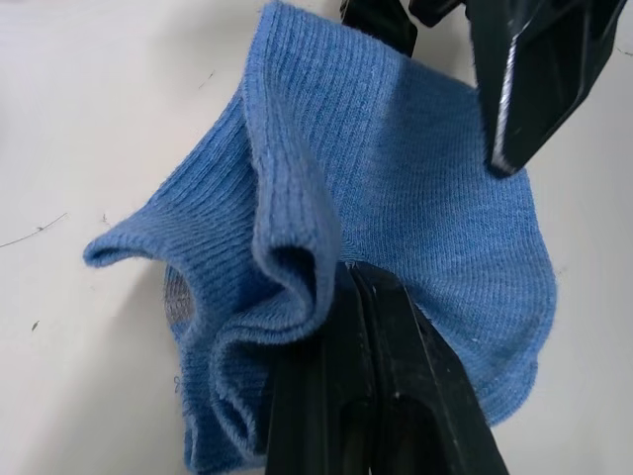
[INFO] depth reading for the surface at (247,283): 0.069 m
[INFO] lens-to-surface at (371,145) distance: 0.102 m
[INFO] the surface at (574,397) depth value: 0.094 m
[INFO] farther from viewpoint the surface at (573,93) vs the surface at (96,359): the surface at (96,359)
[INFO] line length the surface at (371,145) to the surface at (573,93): 0.046 m
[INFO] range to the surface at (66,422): 0.087 m
